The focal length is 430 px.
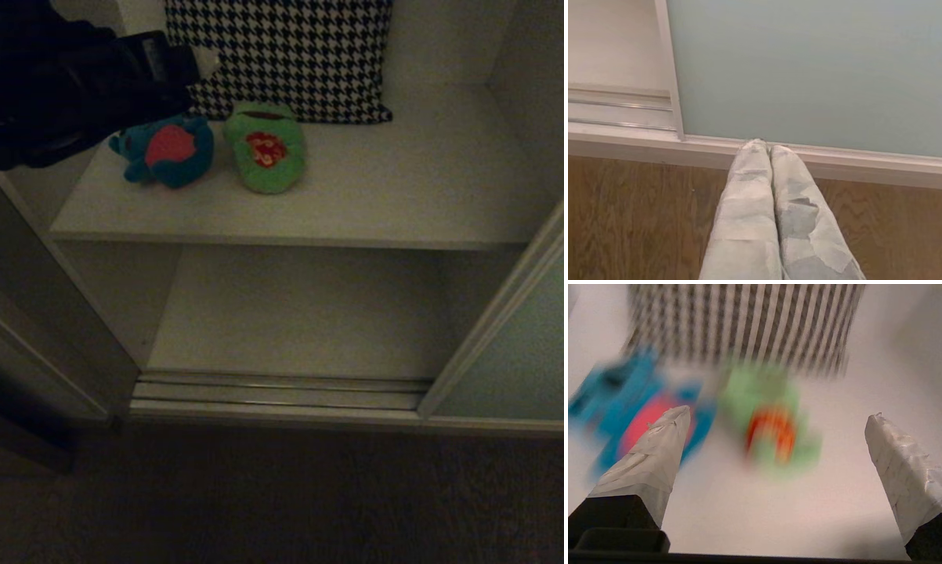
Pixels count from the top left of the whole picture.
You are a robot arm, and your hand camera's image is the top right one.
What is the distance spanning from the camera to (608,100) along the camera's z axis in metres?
0.780

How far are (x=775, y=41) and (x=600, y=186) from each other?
1.465ft

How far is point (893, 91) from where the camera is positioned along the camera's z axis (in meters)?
0.601

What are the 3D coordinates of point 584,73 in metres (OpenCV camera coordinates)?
(-0.325, -0.126, 0.801)

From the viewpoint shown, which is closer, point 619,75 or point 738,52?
point 738,52

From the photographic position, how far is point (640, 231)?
73.6 cm

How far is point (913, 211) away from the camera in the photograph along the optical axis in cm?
80.6

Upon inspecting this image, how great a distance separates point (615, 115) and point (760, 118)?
279 millimetres

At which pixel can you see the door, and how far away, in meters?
[896,40], 0.522 meters

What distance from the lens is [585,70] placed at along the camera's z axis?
804 millimetres

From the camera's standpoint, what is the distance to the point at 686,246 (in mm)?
730

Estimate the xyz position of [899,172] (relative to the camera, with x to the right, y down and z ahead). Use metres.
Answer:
(0.265, 0.062, 0.792)

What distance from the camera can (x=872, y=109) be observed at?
63.9cm

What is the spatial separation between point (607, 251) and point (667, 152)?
20.8 cm

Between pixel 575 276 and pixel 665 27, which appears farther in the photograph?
pixel 575 276

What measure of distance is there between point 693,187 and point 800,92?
296mm

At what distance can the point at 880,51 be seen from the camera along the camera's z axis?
1.765ft

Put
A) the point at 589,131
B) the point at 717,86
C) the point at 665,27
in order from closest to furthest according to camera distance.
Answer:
the point at 665,27 → the point at 717,86 → the point at 589,131
